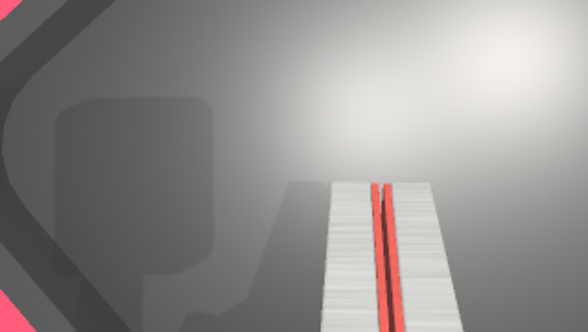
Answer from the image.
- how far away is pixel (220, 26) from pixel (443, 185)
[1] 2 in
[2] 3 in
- 2
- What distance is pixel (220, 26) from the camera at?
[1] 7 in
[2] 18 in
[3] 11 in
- 1
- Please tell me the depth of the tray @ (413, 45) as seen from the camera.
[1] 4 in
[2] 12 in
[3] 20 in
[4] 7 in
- 4
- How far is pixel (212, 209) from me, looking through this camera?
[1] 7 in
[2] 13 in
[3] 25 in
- 1
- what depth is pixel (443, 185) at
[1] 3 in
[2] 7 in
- 2
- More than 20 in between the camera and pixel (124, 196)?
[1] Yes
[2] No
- 2
